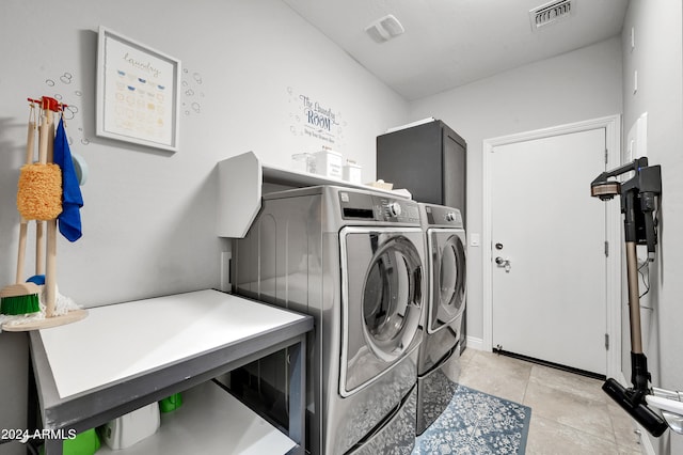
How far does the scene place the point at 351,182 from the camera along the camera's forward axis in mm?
1936

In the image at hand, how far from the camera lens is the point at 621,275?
234 cm

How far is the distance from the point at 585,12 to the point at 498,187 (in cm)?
145

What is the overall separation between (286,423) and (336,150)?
202cm

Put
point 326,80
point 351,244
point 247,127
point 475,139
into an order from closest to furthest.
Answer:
1. point 351,244
2. point 247,127
3. point 326,80
4. point 475,139

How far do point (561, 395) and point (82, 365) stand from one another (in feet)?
9.51

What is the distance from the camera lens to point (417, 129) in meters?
2.74

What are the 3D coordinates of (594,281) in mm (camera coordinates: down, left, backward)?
(470, -2210, -2465)

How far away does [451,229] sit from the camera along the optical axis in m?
2.12

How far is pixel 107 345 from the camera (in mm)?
788

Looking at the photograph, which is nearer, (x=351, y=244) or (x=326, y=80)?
(x=351, y=244)

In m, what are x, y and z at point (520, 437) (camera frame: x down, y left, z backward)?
(1.27, -1.08, -1.71)

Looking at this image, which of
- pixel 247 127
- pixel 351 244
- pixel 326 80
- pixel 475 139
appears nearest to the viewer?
pixel 351 244

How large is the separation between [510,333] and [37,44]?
12.4 feet

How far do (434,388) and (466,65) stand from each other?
2864 millimetres

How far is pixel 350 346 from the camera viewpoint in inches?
42.9

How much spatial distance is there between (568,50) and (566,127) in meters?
0.69

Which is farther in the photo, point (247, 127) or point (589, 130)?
point (589, 130)

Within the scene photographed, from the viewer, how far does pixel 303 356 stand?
3.40 ft

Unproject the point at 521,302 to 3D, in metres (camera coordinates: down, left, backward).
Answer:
(0.74, -1.78, -2.79)

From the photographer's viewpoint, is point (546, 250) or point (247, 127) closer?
point (247, 127)

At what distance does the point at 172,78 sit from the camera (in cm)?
140

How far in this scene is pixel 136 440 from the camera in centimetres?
97
